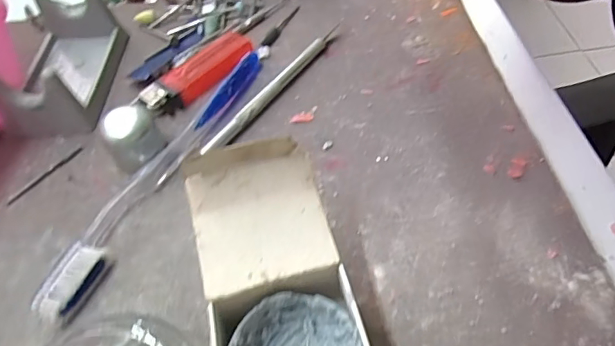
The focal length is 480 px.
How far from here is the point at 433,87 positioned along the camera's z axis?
290 millimetres

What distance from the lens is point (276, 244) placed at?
0.629 ft

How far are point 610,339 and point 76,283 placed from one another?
23.1 cm

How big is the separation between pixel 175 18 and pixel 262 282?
243 millimetres

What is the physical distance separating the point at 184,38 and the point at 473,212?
232 mm

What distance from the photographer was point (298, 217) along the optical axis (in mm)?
197

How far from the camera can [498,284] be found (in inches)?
8.32

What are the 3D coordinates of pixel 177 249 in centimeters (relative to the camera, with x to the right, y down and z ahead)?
(-6.4, 3.8, 23.9)

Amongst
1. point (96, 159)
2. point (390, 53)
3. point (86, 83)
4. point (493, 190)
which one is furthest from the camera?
point (86, 83)

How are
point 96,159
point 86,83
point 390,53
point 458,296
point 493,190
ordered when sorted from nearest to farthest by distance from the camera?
1. point 458,296
2. point 493,190
3. point 96,159
4. point 390,53
5. point 86,83

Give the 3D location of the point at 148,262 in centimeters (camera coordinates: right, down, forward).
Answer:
(-7.7, 4.3, 23.6)

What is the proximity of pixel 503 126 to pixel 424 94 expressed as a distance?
0.162 ft

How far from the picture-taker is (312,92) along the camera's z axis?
0.296m

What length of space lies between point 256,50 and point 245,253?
0.560 feet

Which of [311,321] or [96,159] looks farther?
[96,159]

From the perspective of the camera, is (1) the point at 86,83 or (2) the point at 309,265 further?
(1) the point at 86,83

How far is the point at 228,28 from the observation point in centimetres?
33.8

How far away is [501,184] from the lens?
0.796ft

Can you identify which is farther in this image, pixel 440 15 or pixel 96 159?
pixel 440 15

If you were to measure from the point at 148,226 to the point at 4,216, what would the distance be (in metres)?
0.080

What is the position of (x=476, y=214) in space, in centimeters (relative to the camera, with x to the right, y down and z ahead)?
(8.4, 2.0, 23.4)

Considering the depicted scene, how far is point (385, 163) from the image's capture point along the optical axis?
0.259 m

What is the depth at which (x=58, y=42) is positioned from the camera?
0.341 meters
